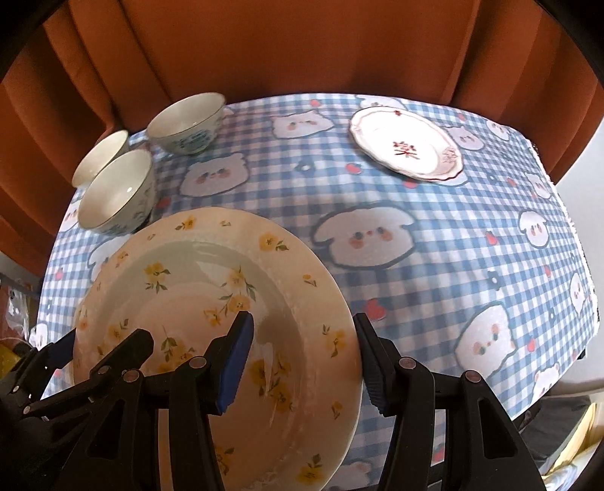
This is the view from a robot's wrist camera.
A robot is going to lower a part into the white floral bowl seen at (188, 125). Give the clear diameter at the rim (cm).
11cm

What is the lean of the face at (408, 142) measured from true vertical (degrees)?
86 deg

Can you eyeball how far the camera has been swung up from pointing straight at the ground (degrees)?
28 deg

